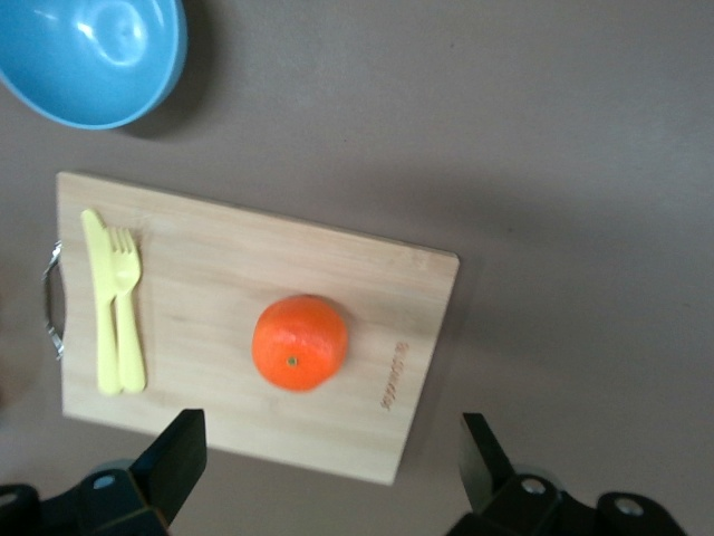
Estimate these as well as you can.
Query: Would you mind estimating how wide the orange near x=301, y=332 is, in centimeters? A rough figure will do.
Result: about 7 cm
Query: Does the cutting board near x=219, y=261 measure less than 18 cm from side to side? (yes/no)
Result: no
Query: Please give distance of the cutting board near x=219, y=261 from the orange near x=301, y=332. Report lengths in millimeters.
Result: about 99 mm
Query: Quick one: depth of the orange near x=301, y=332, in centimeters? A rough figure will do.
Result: about 32 cm
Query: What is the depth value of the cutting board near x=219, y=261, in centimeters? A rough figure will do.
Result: about 36 cm
